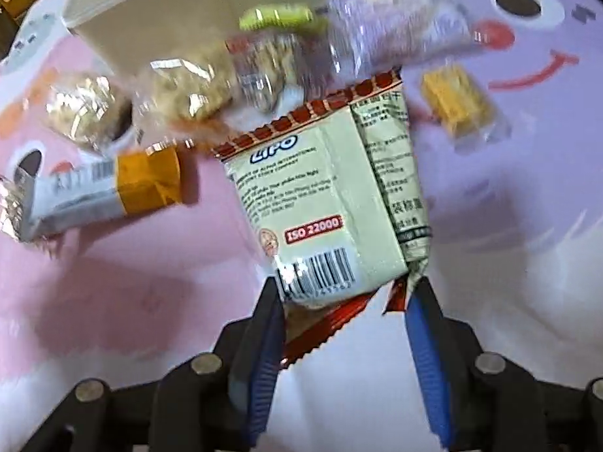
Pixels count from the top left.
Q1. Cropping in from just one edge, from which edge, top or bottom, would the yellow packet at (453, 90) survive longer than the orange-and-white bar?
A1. bottom

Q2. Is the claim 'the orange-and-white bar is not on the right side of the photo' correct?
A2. yes

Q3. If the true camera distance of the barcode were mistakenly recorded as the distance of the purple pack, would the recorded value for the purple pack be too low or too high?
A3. too low

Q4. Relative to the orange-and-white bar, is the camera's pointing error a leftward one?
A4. no

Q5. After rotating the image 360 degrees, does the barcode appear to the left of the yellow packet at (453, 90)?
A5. yes

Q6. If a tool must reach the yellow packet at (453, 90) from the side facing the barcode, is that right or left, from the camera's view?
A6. left

